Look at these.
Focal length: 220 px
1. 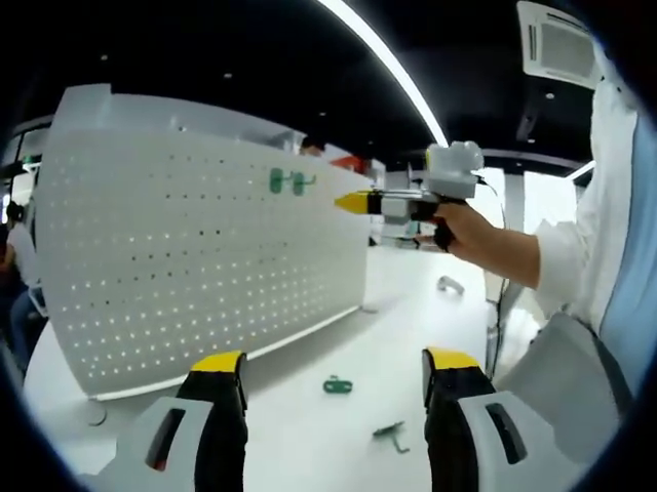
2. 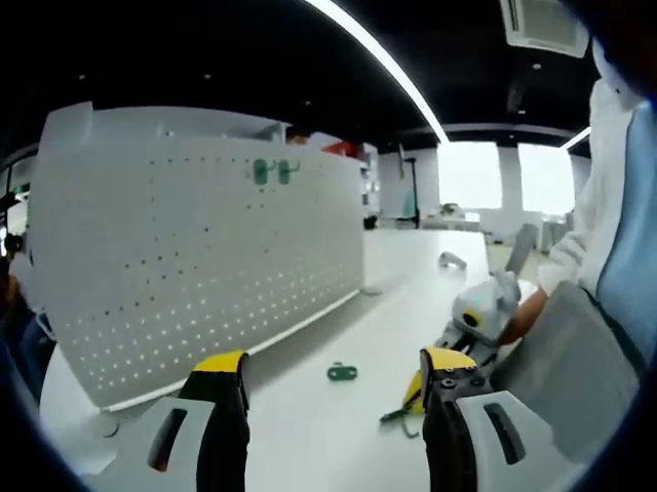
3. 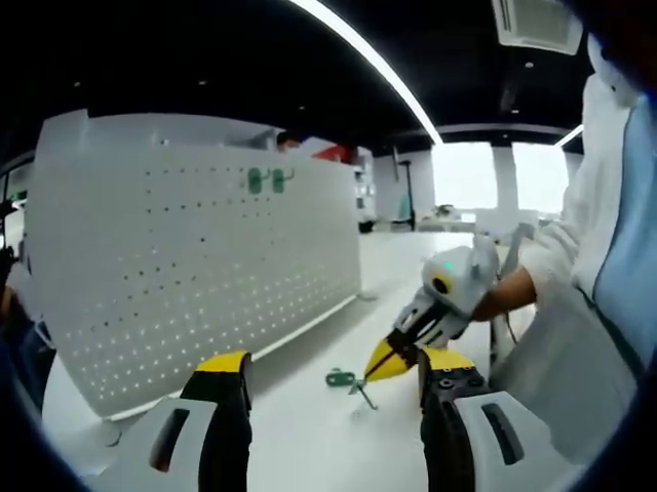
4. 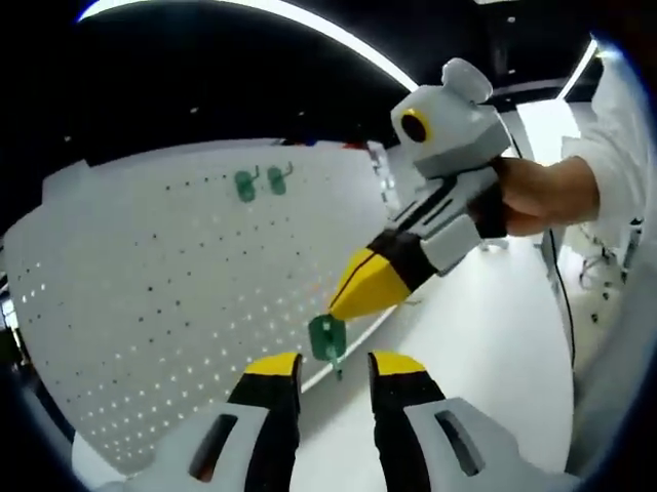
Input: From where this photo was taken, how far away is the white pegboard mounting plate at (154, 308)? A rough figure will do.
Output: Roughly 17 cm
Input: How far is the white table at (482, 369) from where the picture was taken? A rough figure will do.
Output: Roughly 21 cm
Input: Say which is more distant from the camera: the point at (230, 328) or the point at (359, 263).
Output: The point at (230, 328)
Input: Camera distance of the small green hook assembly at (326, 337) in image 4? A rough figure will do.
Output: Roughly 13 cm
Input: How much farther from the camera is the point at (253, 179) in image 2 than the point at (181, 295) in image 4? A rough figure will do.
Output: 13 cm
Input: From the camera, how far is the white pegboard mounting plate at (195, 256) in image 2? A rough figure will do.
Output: Roughly 27 cm
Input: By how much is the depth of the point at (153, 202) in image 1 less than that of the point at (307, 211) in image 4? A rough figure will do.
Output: 13 cm
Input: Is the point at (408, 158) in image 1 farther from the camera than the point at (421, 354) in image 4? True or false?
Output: True
